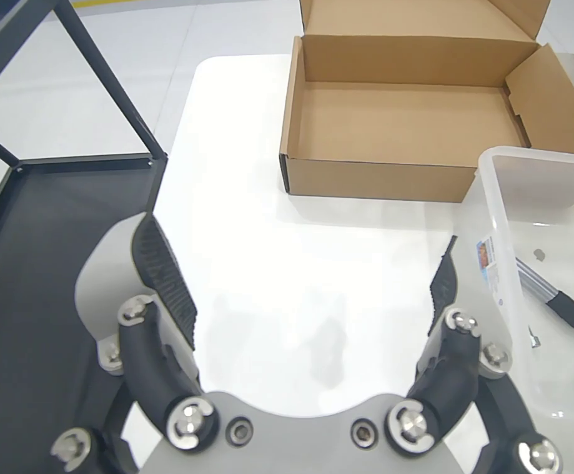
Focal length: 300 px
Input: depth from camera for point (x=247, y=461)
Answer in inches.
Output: I'd say 2.3 inches.
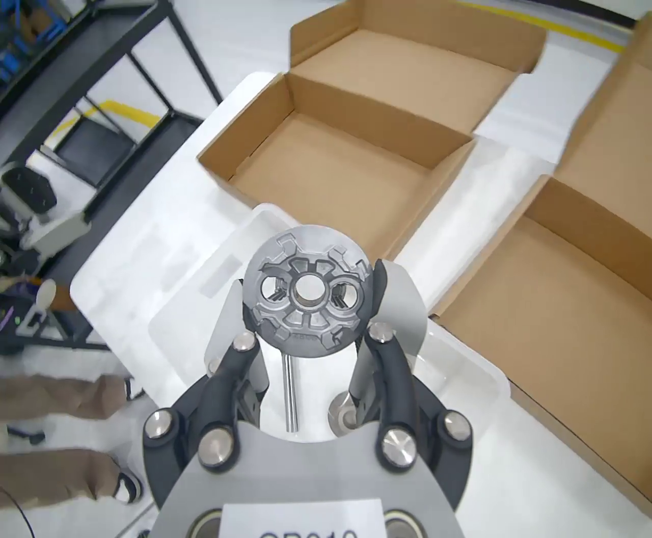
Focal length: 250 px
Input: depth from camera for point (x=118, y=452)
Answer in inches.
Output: I'd say 37.6 inches.
